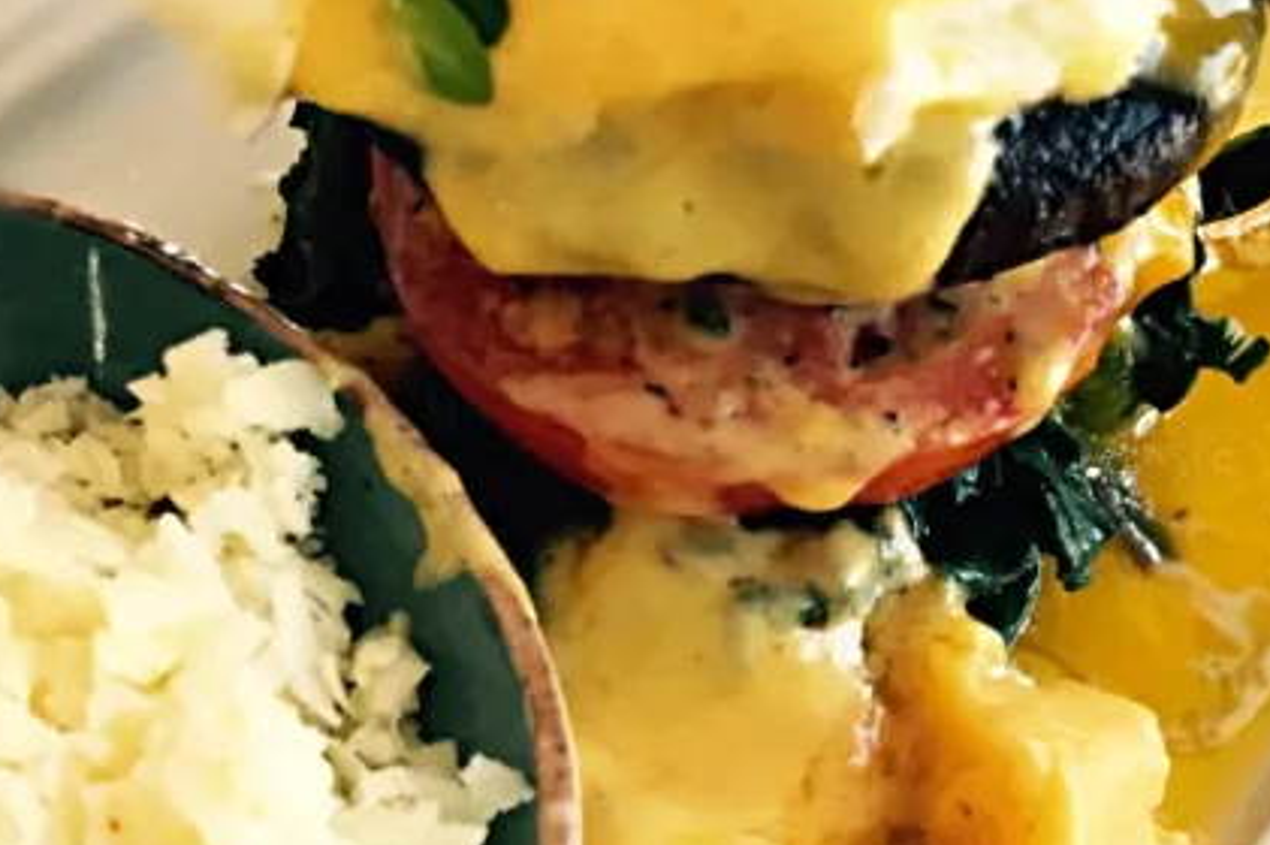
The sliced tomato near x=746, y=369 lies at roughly 14 inches from the camera.
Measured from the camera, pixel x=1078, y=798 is 14 inches away.
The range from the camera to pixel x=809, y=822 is 14 inches.
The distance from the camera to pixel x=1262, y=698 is 16 inches.
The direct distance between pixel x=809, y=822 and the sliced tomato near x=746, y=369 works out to 2 inches.
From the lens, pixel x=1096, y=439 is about 16 inches away.
